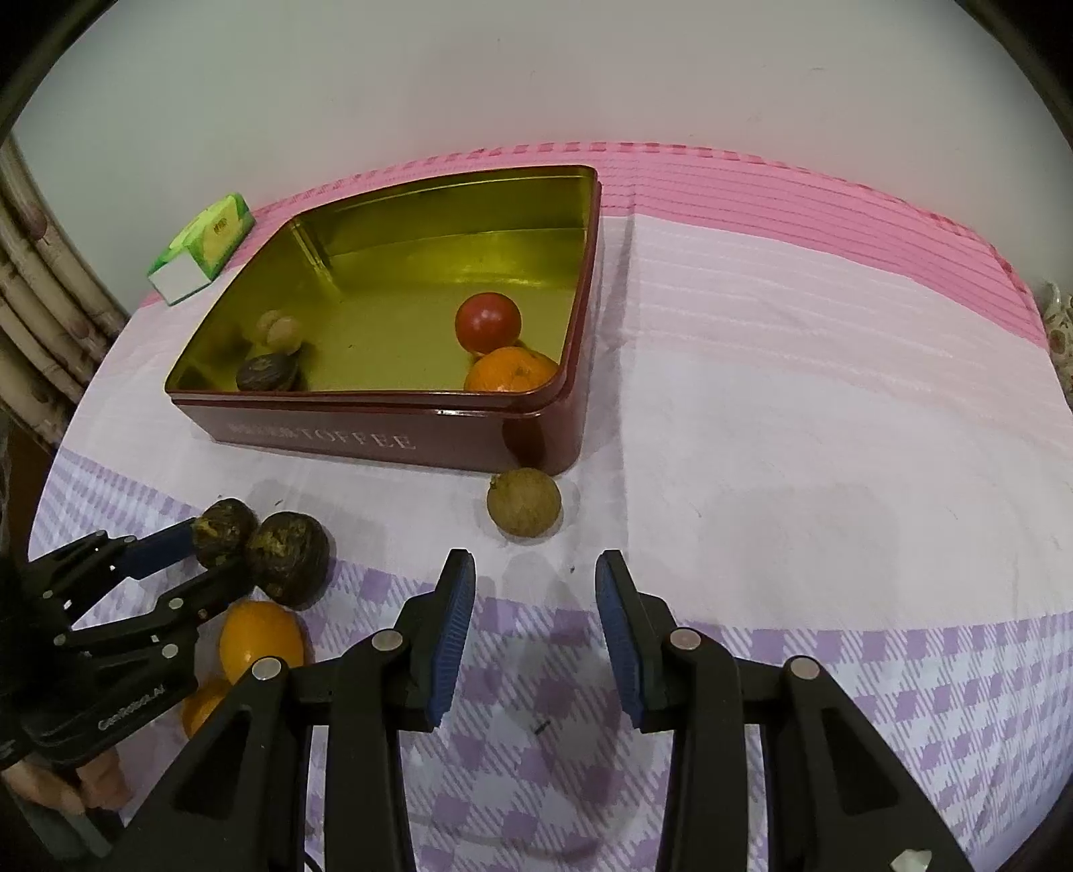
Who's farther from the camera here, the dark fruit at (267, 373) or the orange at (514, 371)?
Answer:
the dark fruit
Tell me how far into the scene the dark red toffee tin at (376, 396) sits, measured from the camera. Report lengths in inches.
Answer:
5.2 in
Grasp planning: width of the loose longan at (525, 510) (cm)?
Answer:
2.6 cm
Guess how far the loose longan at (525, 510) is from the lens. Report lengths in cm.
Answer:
13.7 cm
